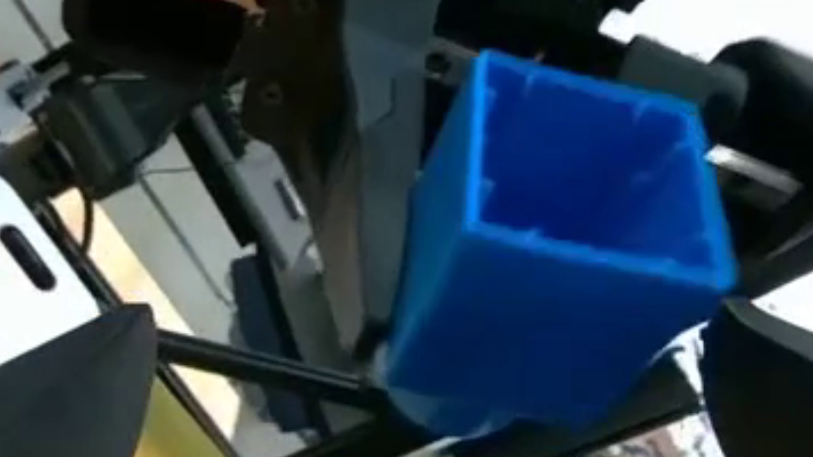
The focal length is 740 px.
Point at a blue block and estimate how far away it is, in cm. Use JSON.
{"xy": [572, 263], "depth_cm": 8.3}
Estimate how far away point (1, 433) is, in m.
0.069
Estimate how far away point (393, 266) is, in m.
0.114
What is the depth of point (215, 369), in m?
0.638
